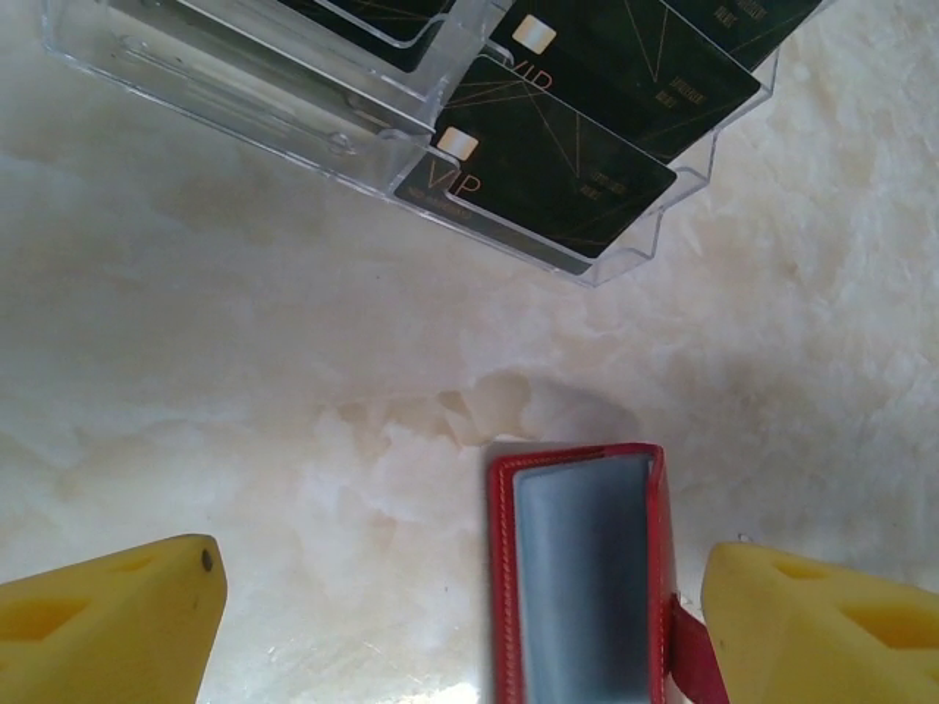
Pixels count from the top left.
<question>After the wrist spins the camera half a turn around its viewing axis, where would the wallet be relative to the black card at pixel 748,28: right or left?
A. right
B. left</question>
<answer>A. right</answer>
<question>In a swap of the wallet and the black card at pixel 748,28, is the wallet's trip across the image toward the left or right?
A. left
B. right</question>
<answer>B. right</answer>
